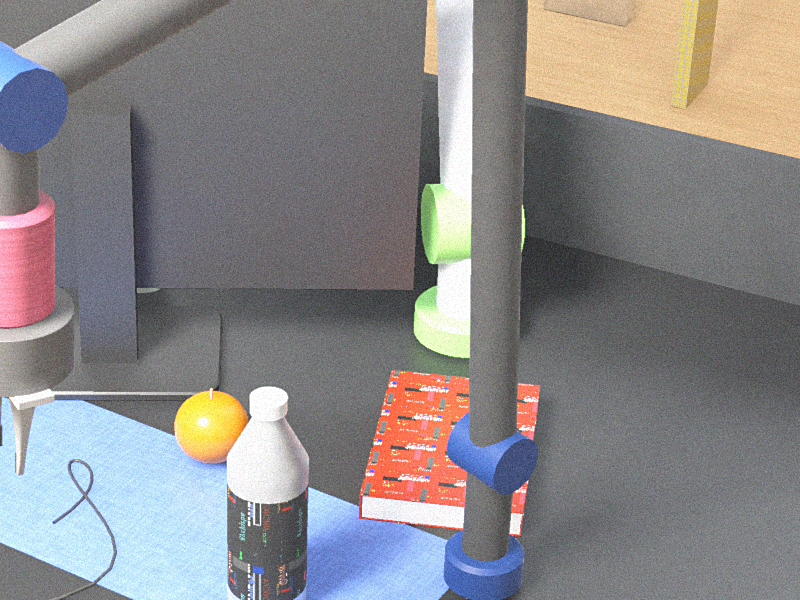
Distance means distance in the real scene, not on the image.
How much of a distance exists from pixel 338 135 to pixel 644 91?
287.4 cm

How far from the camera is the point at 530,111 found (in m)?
2.193

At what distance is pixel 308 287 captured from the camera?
6.484 ft

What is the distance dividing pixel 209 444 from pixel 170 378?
6.32 inches

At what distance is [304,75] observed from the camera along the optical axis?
6.107 feet

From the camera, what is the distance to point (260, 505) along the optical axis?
62.96 inches

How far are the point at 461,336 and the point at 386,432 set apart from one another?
19.0 centimetres

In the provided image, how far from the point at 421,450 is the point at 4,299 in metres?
0.702

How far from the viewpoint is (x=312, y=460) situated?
6.109 feet

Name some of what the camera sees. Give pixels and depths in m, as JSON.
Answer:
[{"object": "bottle", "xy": [267, 505], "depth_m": 1.599}]

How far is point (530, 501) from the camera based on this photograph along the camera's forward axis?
1.819 meters

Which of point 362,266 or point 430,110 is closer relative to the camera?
point 362,266

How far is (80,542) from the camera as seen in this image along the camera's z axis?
1.739 m

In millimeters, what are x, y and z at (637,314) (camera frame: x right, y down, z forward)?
(253, 15, 2122)

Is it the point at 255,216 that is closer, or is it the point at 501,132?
the point at 501,132

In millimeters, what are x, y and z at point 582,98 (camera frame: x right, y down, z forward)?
(424, -469, 4629)

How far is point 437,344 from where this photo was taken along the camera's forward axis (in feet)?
6.651
